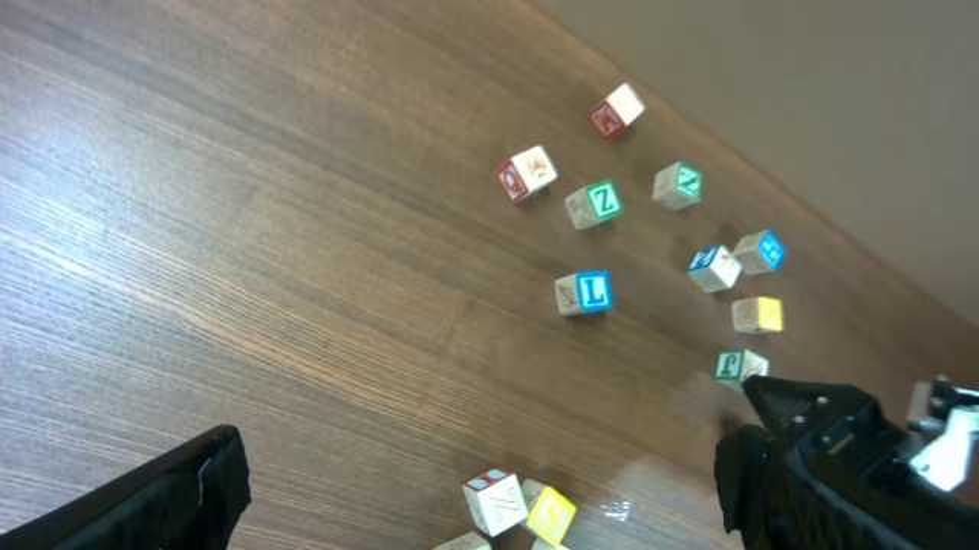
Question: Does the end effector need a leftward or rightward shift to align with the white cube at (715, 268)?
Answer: right

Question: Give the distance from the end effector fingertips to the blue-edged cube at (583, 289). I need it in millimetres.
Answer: ~296 mm

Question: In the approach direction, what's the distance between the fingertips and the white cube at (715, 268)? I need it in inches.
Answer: ~13.1 in

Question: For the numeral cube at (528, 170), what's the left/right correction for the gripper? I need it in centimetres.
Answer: 2.8 cm right

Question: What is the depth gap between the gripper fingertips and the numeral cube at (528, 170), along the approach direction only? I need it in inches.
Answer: ~12.3 in

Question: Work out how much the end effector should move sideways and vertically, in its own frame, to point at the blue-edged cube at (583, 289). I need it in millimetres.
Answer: 70 mm right, 105 mm down

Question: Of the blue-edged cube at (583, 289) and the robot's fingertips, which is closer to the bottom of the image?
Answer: the robot's fingertips

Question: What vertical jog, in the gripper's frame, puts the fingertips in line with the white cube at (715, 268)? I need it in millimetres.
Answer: 117 mm down

